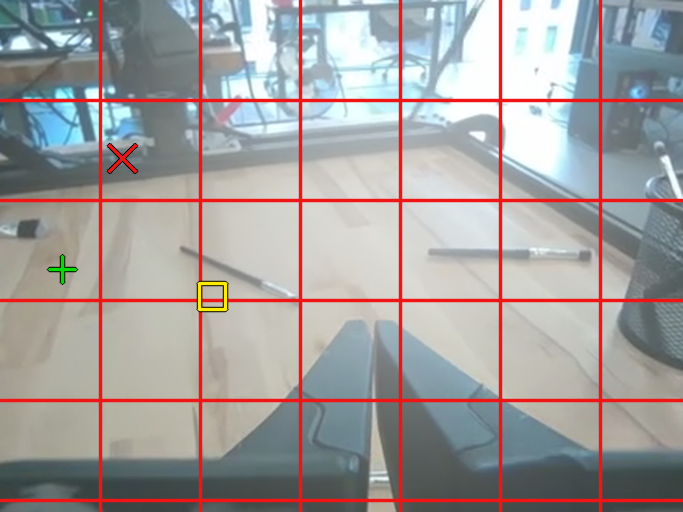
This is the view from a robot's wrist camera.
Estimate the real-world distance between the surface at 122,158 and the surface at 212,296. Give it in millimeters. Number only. 341
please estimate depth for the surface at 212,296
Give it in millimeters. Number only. 397
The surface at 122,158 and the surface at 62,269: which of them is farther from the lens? surface at 122,158
